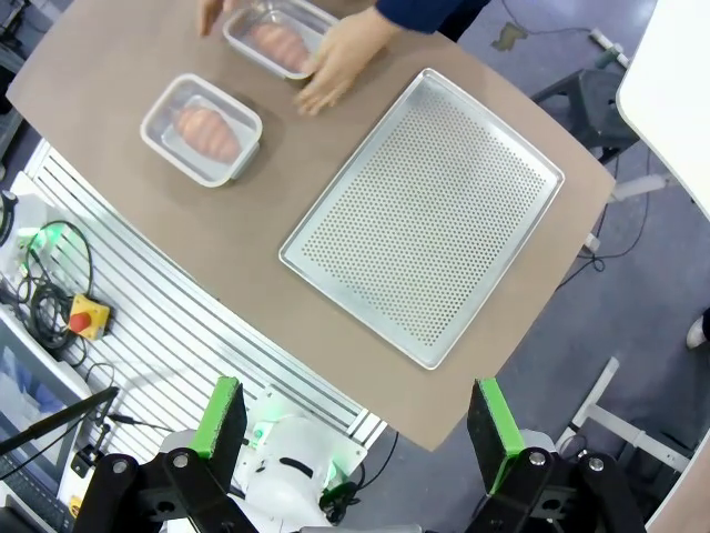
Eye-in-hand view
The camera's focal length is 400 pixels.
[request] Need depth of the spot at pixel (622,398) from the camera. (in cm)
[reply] About 150.0 cm from the camera.
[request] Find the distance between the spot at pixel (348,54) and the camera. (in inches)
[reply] I'd say 20.2 in.
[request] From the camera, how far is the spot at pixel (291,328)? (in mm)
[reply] The depth is 624 mm.
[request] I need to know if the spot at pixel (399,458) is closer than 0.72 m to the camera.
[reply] No
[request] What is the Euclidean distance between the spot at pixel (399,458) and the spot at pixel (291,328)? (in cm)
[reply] The distance is about 111.8 cm.
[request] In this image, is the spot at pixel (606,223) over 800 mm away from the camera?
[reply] Yes
